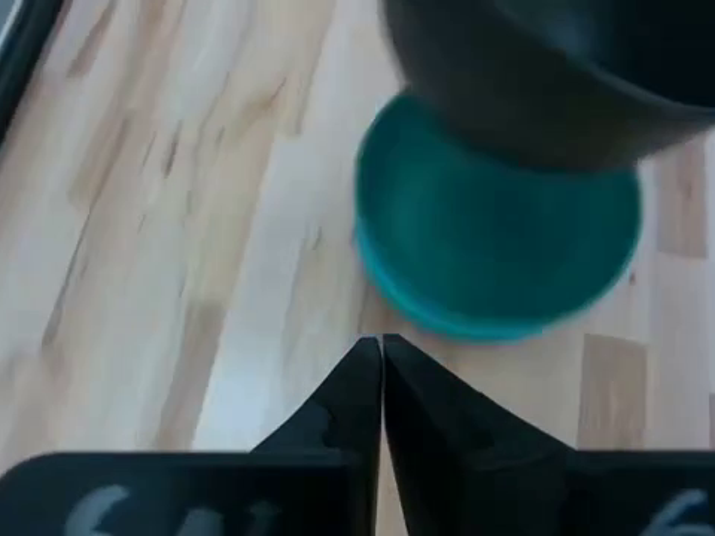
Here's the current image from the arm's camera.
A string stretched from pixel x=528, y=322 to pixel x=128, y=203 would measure 31.1 cm.
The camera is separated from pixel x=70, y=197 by 37.9 cm.
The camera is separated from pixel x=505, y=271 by 28.3 cm.
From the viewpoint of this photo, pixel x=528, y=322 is 25.5 cm away.
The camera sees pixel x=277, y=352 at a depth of 35.0 cm.
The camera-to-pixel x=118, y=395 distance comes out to 33.6 cm.
